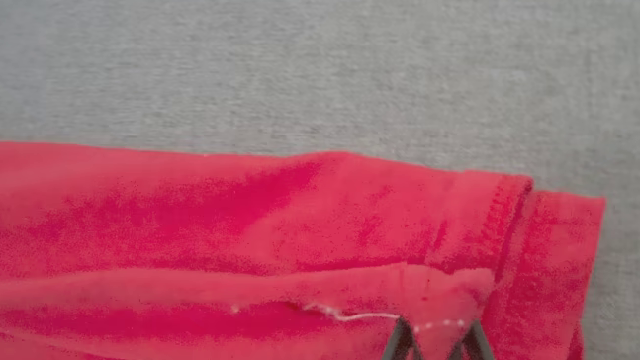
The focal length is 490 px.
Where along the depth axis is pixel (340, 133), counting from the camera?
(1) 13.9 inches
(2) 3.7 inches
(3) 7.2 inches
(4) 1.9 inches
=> (3) 7.2 inches
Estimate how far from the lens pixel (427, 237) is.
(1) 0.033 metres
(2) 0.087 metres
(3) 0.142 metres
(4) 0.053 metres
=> (3) 0.142 metres
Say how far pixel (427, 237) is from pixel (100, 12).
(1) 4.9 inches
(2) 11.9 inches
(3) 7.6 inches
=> (3) 7.6 inches
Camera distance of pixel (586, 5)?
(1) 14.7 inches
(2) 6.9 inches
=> (2) 6.9 inches
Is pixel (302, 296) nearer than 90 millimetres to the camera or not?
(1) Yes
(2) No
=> (2) No
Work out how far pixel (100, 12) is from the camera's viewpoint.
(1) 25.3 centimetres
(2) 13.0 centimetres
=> (1) 25.3 centimetres
